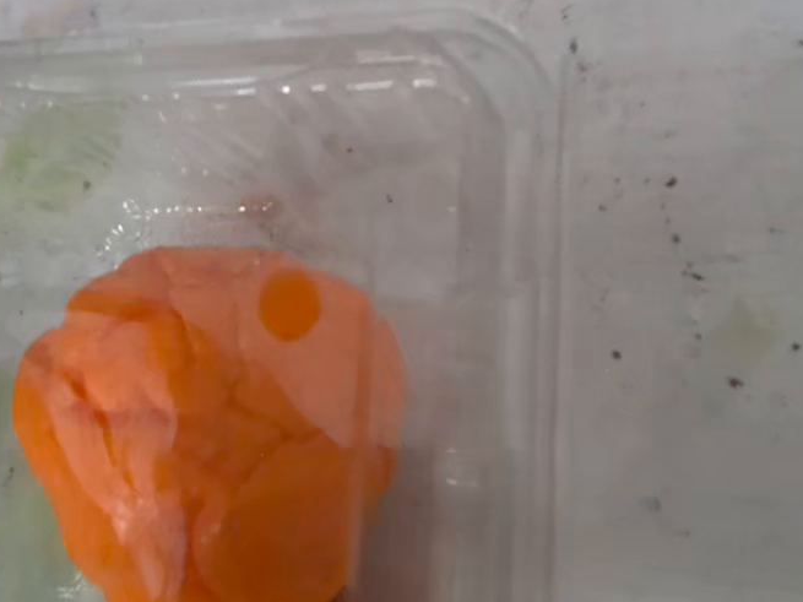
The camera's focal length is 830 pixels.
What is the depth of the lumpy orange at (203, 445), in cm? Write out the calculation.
True size ≈ 6.7 cm
Edges: (57, 517), (399, 351)
Apparent size = √((399 − 57)² + (517 − 351)²) = 380 px
Depth = focal length × true size / apparent size = 830 × 6.7 / 380 = 14.6 cm
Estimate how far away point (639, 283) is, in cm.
15.5
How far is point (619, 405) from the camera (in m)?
0.153
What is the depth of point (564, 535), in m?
0.154
